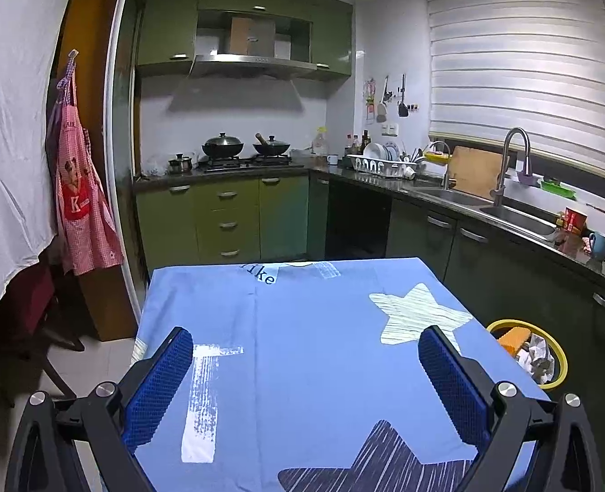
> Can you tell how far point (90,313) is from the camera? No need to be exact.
The depth is 117 cm.
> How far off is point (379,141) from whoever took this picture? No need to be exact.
It's about 206 cm away.
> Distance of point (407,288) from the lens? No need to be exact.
57 cm.
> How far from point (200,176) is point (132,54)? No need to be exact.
That's roughly 108 cm.
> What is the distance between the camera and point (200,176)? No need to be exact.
Somewhere near 171 cm.
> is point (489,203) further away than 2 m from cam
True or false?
False.
